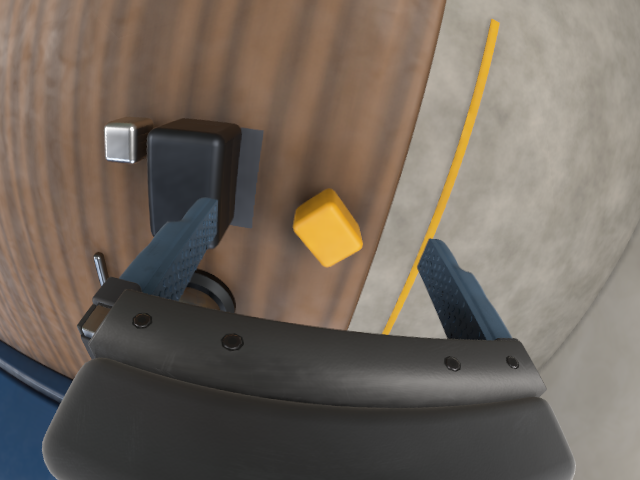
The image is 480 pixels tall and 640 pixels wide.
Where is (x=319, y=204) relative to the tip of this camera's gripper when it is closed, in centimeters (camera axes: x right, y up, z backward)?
(-0.2, 2.5, -7.7)

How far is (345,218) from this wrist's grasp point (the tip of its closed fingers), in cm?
8.0

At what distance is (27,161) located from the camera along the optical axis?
226 mm

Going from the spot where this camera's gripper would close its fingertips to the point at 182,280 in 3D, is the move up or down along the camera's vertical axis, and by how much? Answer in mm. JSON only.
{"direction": "down", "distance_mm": 18}

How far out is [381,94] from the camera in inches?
8.43

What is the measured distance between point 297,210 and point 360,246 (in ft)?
0.200

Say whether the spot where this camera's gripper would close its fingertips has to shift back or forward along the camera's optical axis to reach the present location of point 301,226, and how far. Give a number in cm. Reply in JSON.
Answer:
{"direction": "forward", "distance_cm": 7.6}

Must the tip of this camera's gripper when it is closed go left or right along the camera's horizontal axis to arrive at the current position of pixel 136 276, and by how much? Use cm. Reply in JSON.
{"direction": "left", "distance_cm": 6.0}

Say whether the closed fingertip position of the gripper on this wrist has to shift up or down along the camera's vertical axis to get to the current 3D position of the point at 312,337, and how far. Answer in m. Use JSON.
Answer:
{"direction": "down", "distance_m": 0.024}

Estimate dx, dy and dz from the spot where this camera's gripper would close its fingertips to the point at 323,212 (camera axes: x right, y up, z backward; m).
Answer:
(0.001, 0.018, -0.070)

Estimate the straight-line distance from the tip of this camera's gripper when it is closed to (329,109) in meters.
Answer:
0.122

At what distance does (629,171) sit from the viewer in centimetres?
103.2

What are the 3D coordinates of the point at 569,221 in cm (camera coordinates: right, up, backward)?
(133.2, 9.9, -120.4)

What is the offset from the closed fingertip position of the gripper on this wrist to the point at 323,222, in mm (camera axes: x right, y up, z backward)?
(1, 11, -74)

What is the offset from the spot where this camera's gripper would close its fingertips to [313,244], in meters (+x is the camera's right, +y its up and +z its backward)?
(-0.007, -0.006, -0.083)

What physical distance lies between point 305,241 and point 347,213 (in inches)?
1.69

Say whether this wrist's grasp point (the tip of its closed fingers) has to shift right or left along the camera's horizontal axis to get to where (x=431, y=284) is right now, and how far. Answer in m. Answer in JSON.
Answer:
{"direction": "right", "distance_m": 0.054}

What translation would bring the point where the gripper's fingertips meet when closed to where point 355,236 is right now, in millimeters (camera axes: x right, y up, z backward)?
(26, 0, -82)

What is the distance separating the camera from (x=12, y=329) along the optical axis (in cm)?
39.6

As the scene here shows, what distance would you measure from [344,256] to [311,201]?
0.053 metres
